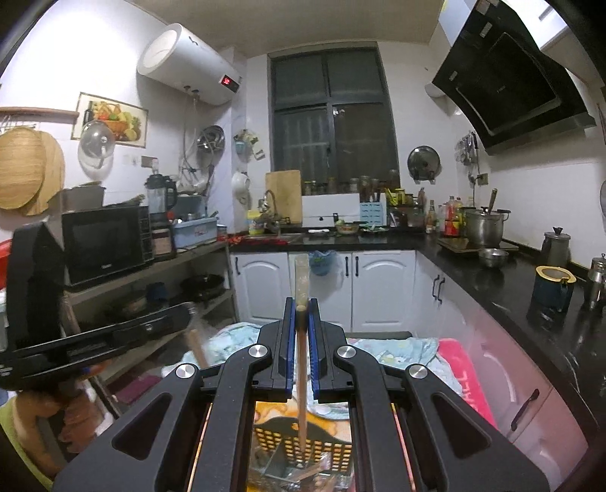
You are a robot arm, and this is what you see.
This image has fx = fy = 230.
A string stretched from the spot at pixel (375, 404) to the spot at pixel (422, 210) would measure 1900 mm.
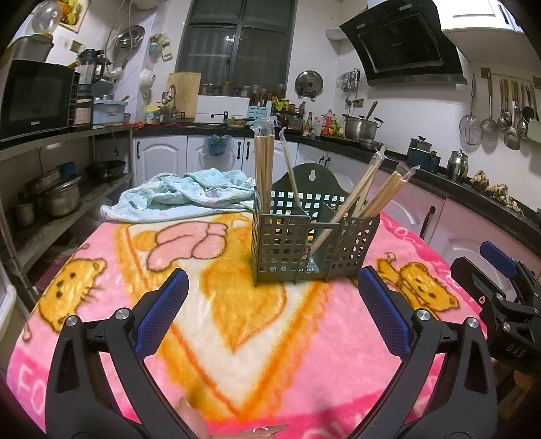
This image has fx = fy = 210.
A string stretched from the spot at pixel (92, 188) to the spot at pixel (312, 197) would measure 1238 mm.
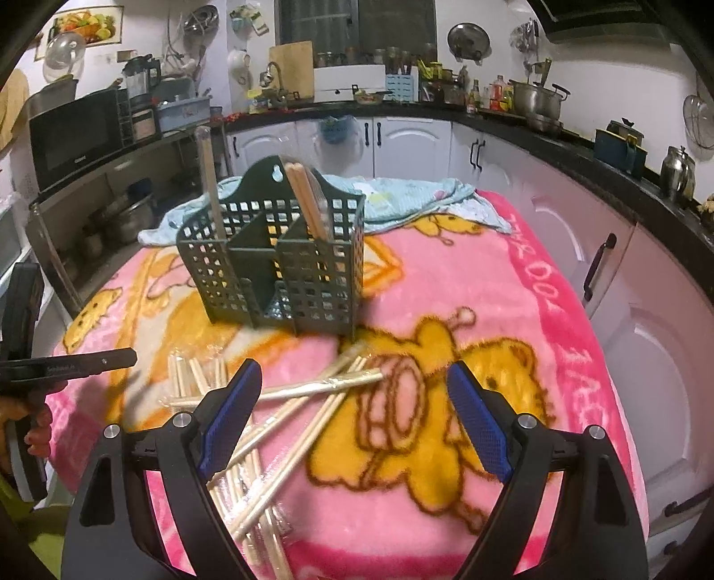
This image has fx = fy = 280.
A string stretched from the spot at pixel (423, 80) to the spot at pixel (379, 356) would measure 1898 mm.
